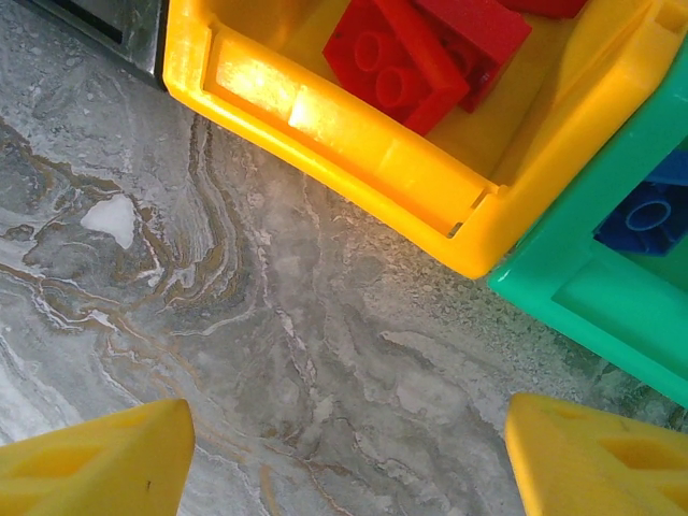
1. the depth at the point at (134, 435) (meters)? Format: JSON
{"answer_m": 0.073}
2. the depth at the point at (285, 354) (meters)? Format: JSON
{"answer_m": 0.149}
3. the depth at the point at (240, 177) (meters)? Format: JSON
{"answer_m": 0.163}
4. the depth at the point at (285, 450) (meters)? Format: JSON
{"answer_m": 0.142}
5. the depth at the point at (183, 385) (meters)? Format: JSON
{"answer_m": 0.145}
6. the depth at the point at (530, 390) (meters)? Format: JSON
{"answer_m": 0.150}
